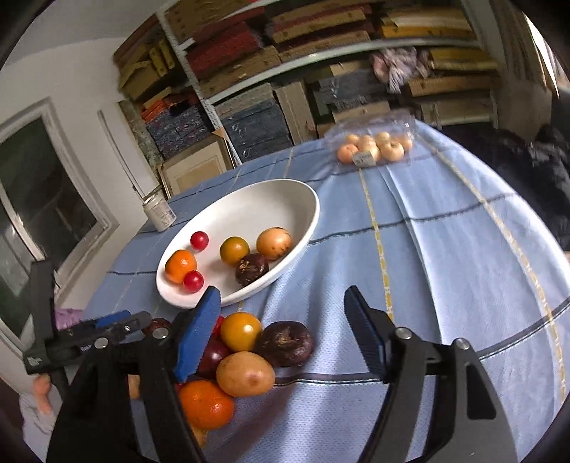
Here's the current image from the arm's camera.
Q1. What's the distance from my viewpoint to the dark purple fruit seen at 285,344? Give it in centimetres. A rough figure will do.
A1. approx. 15 centimeters

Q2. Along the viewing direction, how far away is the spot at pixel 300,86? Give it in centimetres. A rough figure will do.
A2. approx. 107 centimeters

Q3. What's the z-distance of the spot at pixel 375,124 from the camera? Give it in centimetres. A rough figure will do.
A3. approx. 35 centimeters

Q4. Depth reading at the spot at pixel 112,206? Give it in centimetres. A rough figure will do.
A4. approx. 115 centimeters

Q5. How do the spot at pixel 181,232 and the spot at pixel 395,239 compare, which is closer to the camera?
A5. the spot at pixel 395,239

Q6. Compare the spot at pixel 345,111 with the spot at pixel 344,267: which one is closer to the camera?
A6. the spot at pixel 344,267

